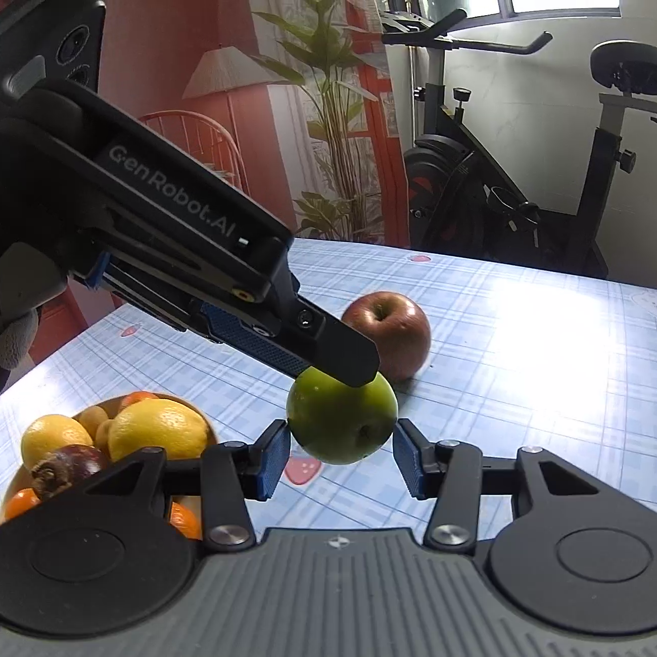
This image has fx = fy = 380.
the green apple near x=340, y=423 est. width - 4 cm
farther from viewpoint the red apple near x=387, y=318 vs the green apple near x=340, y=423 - the red apple
